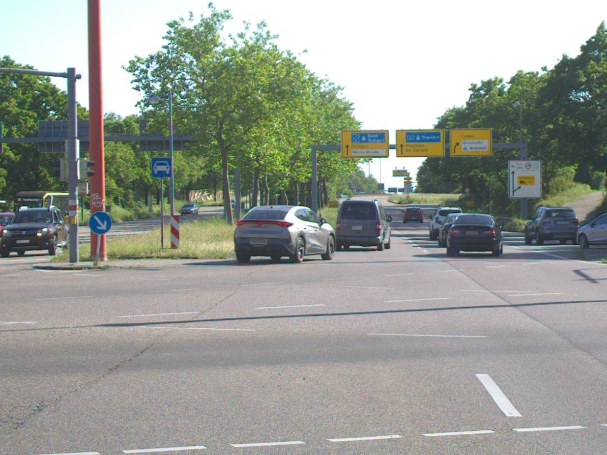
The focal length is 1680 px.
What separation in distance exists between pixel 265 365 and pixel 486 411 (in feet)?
12.9

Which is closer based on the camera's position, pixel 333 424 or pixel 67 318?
pixel 333 424

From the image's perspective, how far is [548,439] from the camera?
1150 cm

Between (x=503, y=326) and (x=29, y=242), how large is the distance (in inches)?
1397

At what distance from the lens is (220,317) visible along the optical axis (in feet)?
76.7

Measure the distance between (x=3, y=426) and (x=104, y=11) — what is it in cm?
3697

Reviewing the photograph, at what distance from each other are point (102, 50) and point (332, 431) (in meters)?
37.2

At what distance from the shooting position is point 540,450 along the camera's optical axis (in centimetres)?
1095

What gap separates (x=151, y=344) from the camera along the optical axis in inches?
747

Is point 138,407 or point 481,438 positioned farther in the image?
point 138,407

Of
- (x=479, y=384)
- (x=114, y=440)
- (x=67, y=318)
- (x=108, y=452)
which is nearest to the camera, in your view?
(x=108, y=452)

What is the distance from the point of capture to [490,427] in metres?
12.0

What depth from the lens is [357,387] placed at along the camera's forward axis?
14.5 meters

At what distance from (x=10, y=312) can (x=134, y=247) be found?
82.7 ft

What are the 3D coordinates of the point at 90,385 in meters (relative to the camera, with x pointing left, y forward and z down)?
(1.85, 14.65, 1.37)

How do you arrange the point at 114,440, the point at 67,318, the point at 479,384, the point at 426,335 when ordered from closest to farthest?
1. the point at 114,440
2. the point at 479,384
3. the point at 426,335
4. the point at 67,318

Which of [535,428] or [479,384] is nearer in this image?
[535,428]

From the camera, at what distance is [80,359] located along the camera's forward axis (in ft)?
55.7

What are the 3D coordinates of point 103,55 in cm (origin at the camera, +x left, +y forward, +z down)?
(568, 4798, -485)

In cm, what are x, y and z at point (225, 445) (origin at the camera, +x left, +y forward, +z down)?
(52, 1117, 144)

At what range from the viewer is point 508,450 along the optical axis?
35.9ft

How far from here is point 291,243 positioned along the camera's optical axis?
45563 mm

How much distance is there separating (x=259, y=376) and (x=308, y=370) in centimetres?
60
